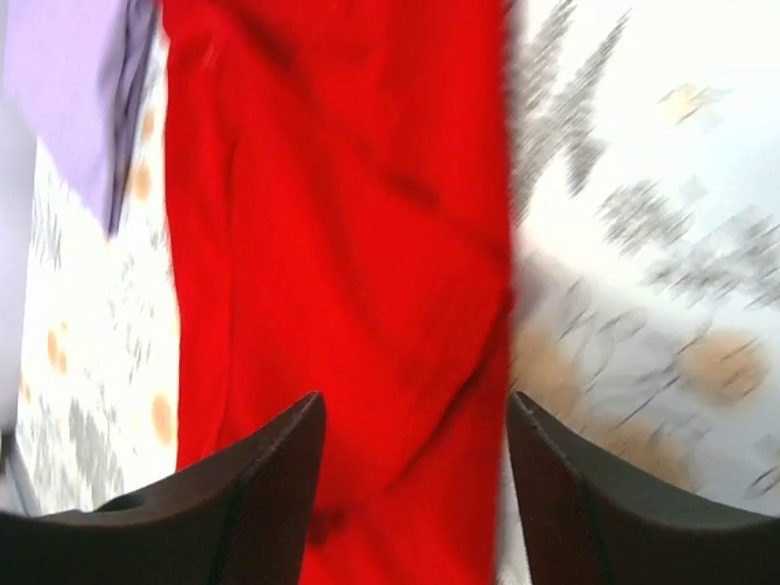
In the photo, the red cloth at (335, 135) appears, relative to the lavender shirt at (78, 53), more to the right.
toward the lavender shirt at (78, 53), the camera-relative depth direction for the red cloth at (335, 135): farther
